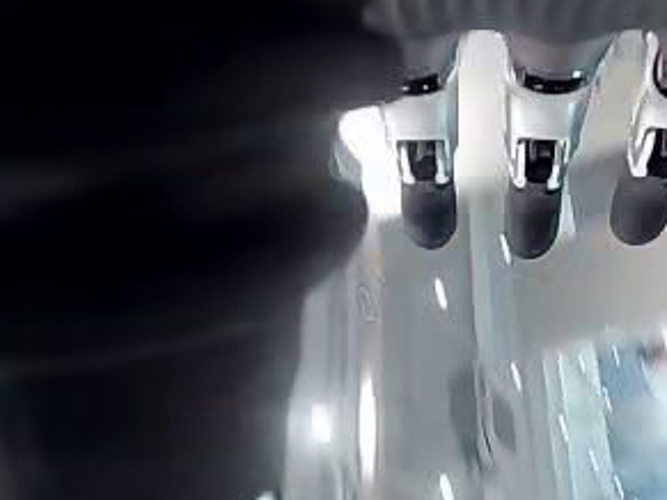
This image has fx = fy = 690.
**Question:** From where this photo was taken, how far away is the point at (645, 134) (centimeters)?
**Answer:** about 14.6 centimeters

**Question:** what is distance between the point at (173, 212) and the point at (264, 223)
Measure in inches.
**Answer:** about 0.3 inches

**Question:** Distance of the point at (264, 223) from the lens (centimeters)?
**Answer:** about 6.0 centimeters

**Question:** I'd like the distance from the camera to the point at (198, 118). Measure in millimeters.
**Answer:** about 54 millimeters

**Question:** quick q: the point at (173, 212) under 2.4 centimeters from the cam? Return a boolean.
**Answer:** false

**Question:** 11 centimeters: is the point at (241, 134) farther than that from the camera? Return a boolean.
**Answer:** false

